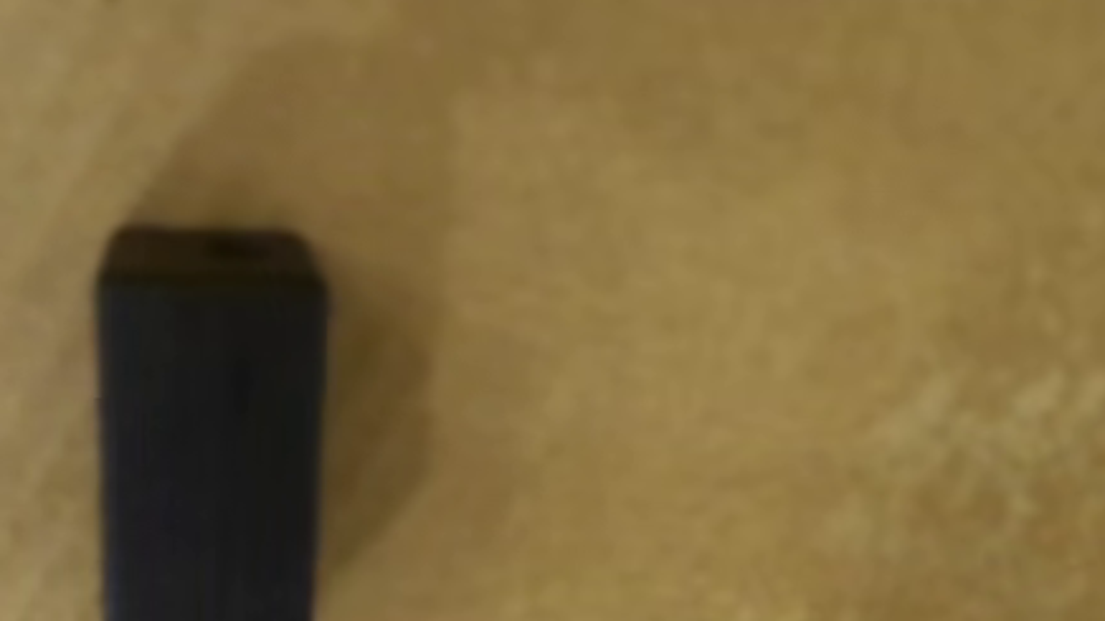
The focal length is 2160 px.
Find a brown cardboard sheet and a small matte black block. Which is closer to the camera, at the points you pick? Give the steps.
Brown cardboard sheet: at (731, 292), depth ≈ 19.3 cm
Small matte black block: at (214, 487), depth ≈ 17.0 cm
Compare the depths: 17.0 < 19.3
Answer: small matte black block
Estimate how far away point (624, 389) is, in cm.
19.4
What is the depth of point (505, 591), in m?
0.200
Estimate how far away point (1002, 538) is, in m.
0.206
